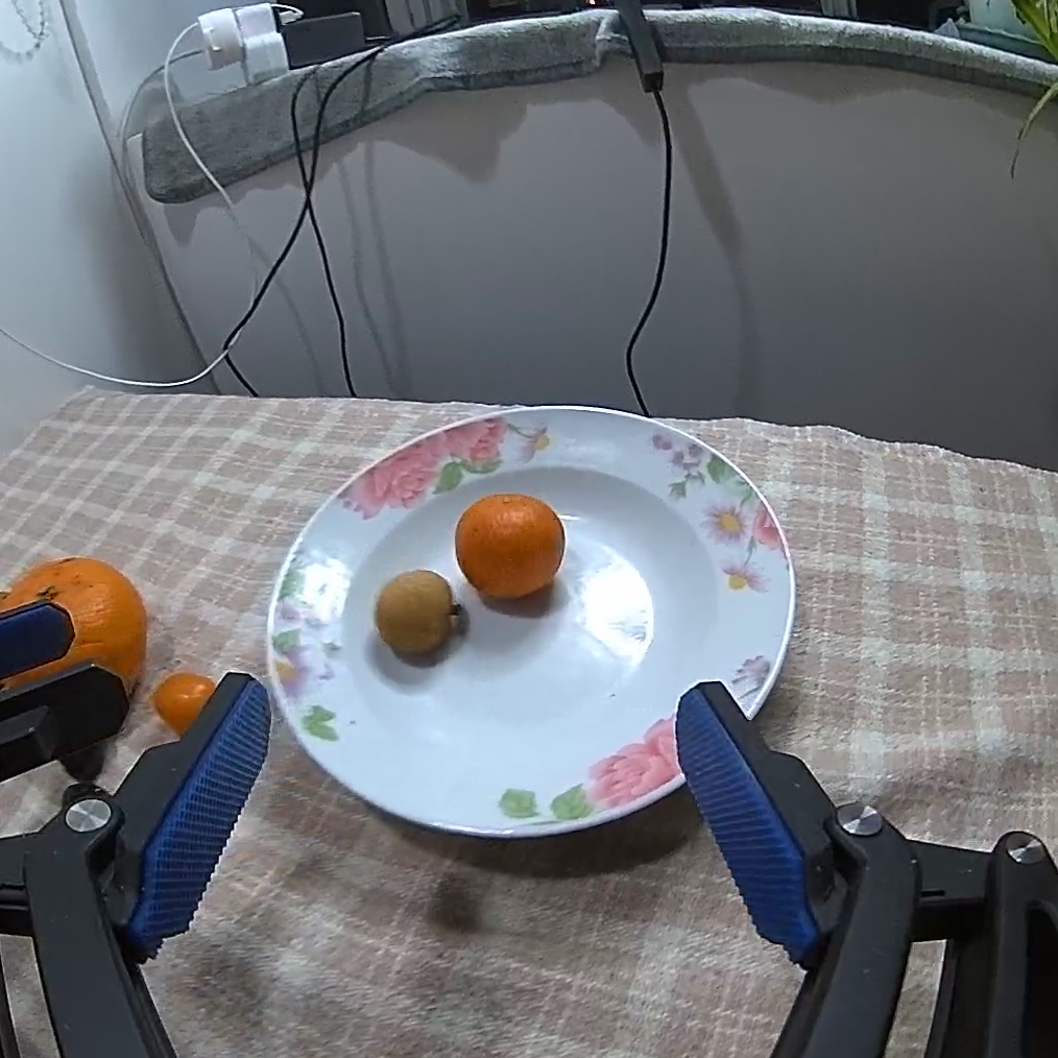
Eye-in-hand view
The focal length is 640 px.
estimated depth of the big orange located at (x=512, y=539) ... 22.0 cm
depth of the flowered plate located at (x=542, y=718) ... 20.1 cm
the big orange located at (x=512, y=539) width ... 3.9 cm
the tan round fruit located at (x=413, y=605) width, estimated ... 2.7 cm
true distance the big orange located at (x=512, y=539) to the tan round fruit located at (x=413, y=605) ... 4.1 cm
